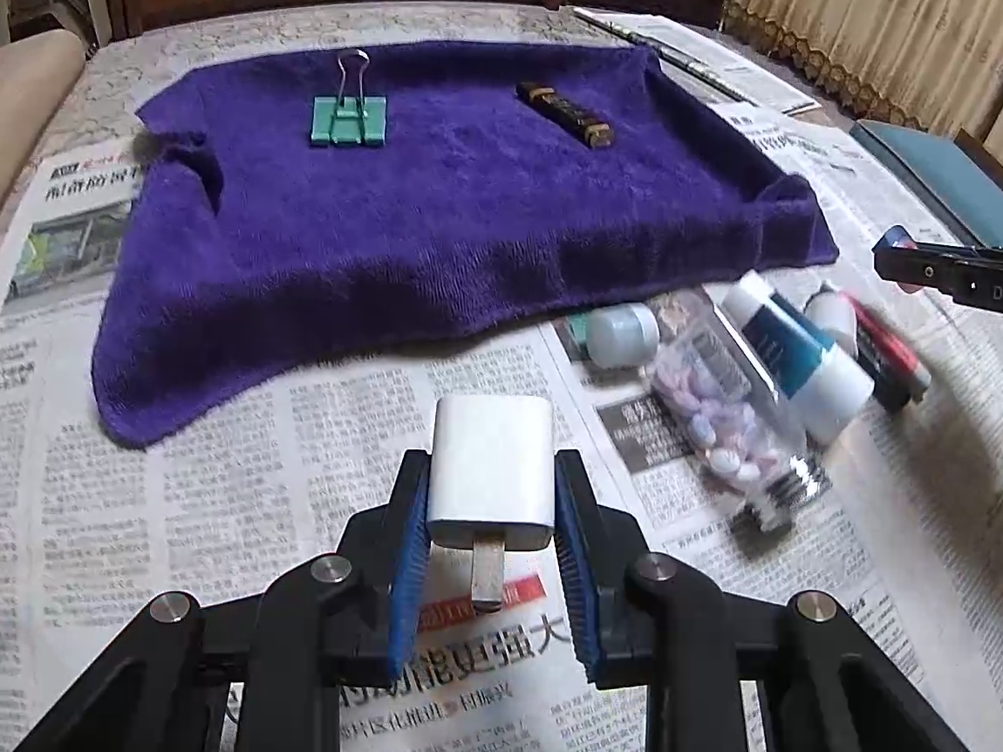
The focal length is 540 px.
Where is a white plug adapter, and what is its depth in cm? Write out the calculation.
Location: (493, 471)
Edges: (427, 502), (553, 502)
Size in pixels = 553 - 427 = 126 px
Real size ≈ 2.4 cm
Distance = focal length · real size / size in pixels = 540 · 2.4 / 126 = 10.3 cm
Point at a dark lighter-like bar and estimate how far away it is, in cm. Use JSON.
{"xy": [565, 116], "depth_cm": 32.1}
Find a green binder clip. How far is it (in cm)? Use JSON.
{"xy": [349, 118], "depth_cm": 27.3}
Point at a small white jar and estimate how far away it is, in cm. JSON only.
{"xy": [622, 334], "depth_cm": 19.4}
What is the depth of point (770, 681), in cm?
5.8
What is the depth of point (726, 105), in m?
0.422
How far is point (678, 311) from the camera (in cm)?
23.5
